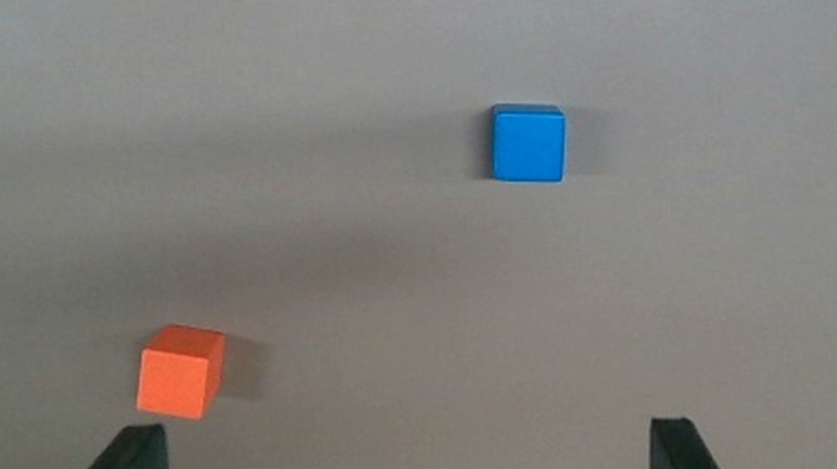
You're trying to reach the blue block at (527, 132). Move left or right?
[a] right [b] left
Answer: [a]
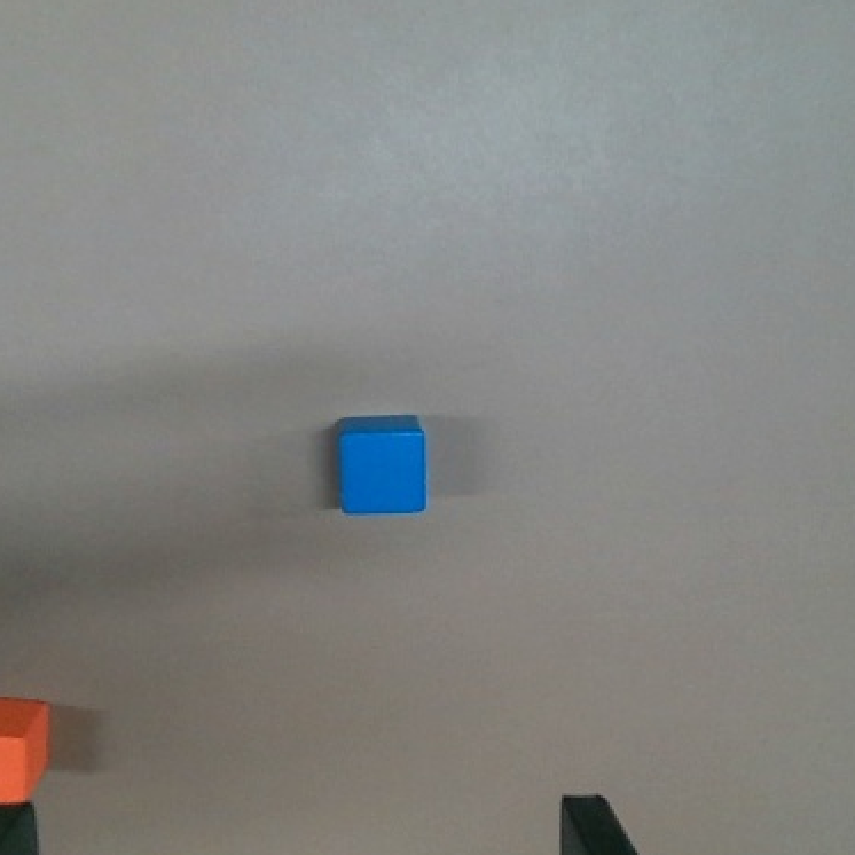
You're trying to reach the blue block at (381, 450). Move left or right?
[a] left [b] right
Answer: [b]
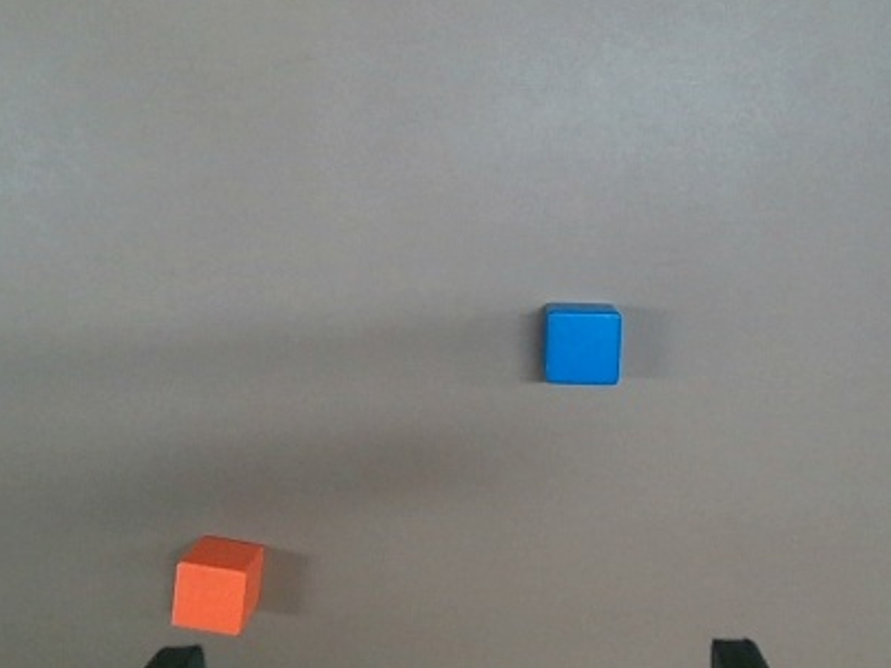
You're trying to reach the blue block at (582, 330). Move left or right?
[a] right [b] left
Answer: [a]
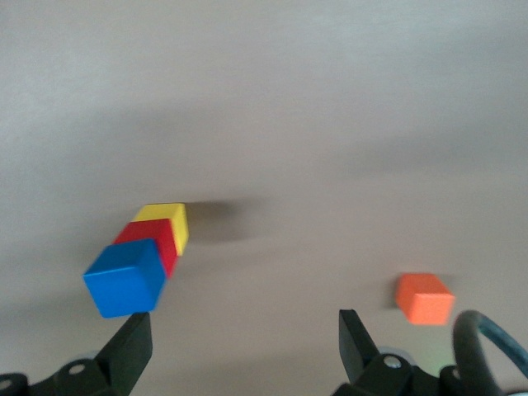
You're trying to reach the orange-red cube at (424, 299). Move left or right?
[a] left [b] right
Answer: [b]
